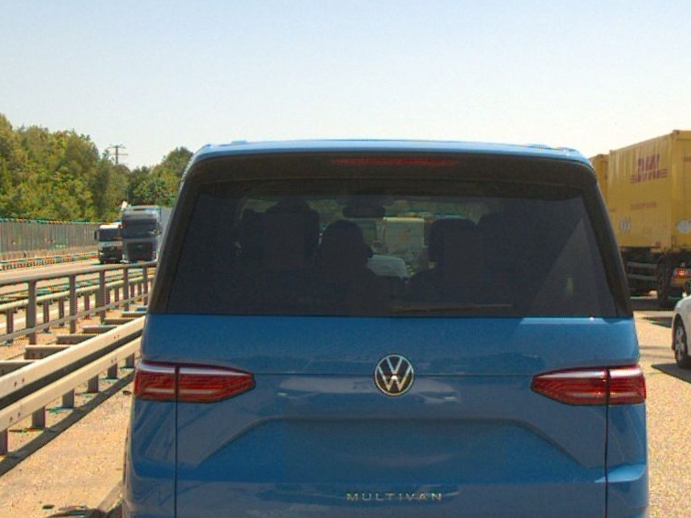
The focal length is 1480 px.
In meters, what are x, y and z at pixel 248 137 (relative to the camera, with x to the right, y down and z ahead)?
(-0.34, -0.41, 5.14)

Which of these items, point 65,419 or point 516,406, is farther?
point 65,419

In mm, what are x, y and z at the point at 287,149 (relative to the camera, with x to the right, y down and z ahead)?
(-189, -340, 4804)

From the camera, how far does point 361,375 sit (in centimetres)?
480

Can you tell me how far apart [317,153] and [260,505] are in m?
1.11

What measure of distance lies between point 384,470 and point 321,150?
1.02 m

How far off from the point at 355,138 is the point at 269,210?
58 centimetres

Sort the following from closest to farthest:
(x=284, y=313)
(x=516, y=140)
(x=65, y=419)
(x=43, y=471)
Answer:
1. (x=284, y=313)
2. (x=516, y=140)
3. (x=43, y=471)
4. (x=65, y=419)

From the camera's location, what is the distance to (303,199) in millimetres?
4862

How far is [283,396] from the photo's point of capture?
15.7 ft

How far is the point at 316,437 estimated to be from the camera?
4849 millimetres

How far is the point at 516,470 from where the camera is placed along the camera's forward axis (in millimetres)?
4845

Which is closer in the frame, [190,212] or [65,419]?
[190,212]

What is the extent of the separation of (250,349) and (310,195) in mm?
517

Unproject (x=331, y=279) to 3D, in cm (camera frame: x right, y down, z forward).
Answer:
(-5, 6, 504)

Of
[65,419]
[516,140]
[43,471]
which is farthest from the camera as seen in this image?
[65,419]

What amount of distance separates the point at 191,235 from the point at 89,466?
5.06 m

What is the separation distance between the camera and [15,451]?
9.96m

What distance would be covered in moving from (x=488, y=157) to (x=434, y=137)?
515 millimetres

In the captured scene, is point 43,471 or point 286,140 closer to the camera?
point 286,140

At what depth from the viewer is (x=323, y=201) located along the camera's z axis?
196 inches

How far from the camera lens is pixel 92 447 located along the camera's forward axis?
10.5 m

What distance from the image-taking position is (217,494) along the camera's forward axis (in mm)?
4803
